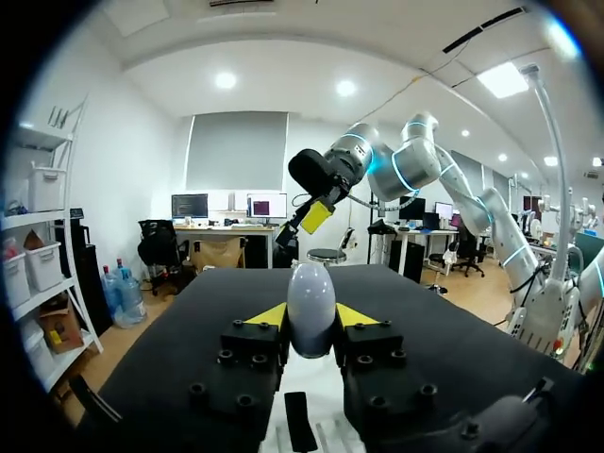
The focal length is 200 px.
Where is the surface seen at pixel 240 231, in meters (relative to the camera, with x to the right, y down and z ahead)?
(-0.799, 0.016, 2.138)

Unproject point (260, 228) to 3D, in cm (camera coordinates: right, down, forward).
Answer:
(-59.2, -1.7, 224.6)

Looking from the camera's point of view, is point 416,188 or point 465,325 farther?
point 416,188

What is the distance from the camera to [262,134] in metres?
2.689

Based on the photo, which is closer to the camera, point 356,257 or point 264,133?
point 264,133

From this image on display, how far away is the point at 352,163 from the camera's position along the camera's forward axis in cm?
37.1

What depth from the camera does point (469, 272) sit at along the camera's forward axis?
257.0cm

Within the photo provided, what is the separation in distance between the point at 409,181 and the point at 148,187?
2.834 metres

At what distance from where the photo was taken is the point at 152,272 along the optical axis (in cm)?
189.7

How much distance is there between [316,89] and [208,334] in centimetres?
261.9

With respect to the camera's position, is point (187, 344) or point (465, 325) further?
point (465, 325)

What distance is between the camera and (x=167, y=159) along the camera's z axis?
90.36 inches

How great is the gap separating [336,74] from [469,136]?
8.668 ft

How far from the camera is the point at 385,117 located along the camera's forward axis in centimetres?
258.5

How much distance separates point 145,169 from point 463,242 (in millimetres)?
4598

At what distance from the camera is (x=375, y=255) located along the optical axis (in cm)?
295.0

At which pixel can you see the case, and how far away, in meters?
(311, 308), 0.084 meters

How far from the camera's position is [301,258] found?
297.1cm
